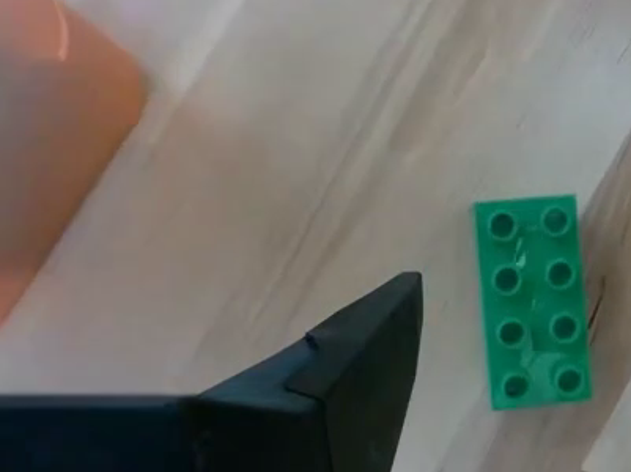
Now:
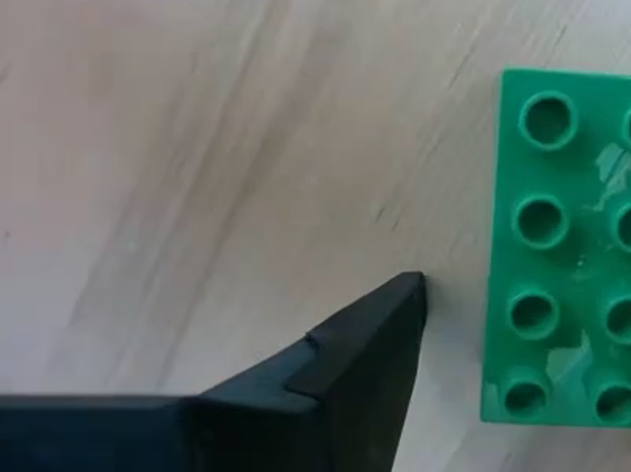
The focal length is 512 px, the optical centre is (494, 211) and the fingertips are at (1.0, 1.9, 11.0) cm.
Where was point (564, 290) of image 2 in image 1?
[527, 317]
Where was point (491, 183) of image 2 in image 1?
[477, 263]
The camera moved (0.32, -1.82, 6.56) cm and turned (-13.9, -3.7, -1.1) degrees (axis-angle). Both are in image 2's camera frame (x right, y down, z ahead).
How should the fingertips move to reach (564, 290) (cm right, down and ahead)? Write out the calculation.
Same point in image 1: (527, 317)
Lens distortion: small
With the camera's turn undone = (527, 317) rotated by (13.9, 3.7, 1.1) degrees = (559, 192)
Shift in y = 192 - 290 = -98 px
Pixels from centre = 192 - 211 = -19 px
Depth = (focal length × move down - pixels from centre × move ahead) / shift = (512 × (-1.82) - (-19) × 6.56) / (-98) = (-931.84 - (-124.64)) / (-98) = -807.2 / (-98) = 8.2 cm
Right of the camera = (x - centre x) × depth / focal length = (564 - 494) × 8.2 / 512 = 1.1 cm
Down from the camera = (y - centre y) × depth / focal length = (290 - 211) × 8.2 / 512 = 1.3 cm
Offset = (right, down, depth) - fingertips = (1.1, 1.3, 8.2) - (1.0, 1.9, 11.0) = (0.1, -0.6, -2.8) cm
Between the fingers? maybe
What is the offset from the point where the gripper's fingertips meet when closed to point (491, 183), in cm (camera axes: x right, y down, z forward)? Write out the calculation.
Same point in image 1: (477, 263)
Lens distortion: small
With the camera's turn undone = (477, 263) rotated by (13.9, 3.7, 1.1) degrees = (510, 138)
Shift in y = 138 - 183 = -45 px
Pixels from centre = 138 - 211 = -73 px
Depth = (focal length × move down - pixels from centre × move ahead) / shift = (512 × (-1.82) - (-73) × 6.56) / (-45) = (-931.84 - (-478.88)) / (-45) = -452.96 / (-45) = 10.1 cm
Right of the camera = (x - centre x) × depth / focal length = (491 - 494) × 10.1 / 512 = -0.1 cm
Down from the camera = (y - centre y) × depth / focal length = (183 - 211) × 10.1 / 512 = -0.6 cm
Offset = (right, down, depth) - fingertips = (-0.1, -0.6, 10.1) - (1.0, 1.9, 11.0) = (-1.1, -2.5, -0.9) cm
Between the fingers? no
